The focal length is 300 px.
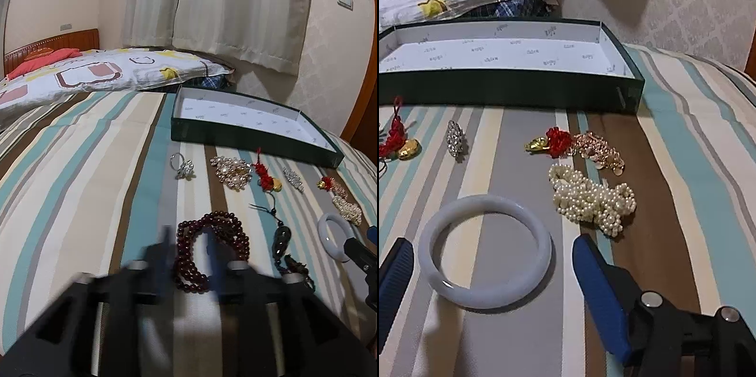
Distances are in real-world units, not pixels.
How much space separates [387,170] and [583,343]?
16.9 centimetres

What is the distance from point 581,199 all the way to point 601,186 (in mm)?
14

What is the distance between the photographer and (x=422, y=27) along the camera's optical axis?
357mm

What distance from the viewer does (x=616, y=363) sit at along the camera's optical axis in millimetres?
115

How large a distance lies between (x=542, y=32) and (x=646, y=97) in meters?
0.198

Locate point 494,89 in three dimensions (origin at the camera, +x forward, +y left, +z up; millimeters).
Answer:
(236, 61, 85)

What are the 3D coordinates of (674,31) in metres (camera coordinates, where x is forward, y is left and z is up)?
(0.744, -0.346, 0.444)

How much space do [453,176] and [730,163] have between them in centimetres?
23.3

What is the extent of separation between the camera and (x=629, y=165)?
214 millimetres

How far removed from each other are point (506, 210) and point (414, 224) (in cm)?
5.5

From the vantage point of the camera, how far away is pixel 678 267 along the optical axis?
15.6 cm

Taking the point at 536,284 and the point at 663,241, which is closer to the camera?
the point at 536,284

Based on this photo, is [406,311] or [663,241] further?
[663,241]

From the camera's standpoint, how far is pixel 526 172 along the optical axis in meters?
0.196

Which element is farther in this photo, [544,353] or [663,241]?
[663,241]

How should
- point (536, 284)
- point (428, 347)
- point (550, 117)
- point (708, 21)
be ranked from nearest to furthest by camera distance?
point (428, 347) → point (536, 284) → point (550, 117) → point (708, 21)

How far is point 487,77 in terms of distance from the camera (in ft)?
0.744

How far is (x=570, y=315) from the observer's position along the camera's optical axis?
130mm

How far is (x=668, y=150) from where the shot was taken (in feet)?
0.770

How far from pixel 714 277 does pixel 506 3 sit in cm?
91.9

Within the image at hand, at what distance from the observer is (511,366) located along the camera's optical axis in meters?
0.108

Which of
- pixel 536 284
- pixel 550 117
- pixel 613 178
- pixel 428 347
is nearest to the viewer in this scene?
pixel 428 347

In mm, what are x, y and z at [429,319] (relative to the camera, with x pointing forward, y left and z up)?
(115, 60, -63)
